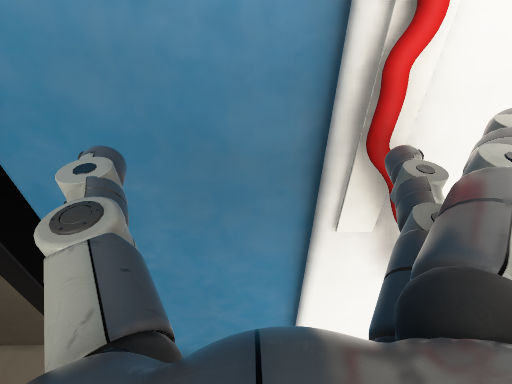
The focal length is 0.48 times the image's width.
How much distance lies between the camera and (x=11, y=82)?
21.4 centimetres

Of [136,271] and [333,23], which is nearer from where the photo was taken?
[136,271]

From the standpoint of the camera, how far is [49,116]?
0.23 metres

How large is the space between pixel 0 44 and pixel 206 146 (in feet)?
0.57

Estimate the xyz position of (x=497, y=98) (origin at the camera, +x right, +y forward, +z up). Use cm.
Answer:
(18.7, 19.6, 7.2)

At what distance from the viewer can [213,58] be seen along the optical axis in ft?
0.67

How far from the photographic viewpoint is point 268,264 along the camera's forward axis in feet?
1.21

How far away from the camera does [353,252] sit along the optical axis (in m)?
0.31

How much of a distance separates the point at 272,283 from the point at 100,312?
359mm

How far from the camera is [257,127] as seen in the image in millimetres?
241

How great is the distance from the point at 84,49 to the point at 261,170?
181mm

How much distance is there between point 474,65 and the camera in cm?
18.2

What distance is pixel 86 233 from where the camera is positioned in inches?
3.51

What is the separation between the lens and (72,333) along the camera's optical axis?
62mm

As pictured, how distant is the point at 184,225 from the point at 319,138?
193 millimetres

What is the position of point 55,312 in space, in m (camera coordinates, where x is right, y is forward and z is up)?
(-0.054, 0.069, -0.033)

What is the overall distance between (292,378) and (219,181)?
256 millimetres

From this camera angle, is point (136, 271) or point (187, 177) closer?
point (136, 271)

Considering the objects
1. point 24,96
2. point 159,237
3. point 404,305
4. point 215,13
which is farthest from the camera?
point 159,237

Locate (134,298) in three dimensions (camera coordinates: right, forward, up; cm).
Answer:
(-3.5, 7.2, -3.0)

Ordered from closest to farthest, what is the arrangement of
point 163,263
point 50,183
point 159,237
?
1. point 50,183
2. point 159,237
3. point 163,263

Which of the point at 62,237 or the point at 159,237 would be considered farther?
the point at 159,237

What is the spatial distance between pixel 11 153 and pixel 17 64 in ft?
0.32
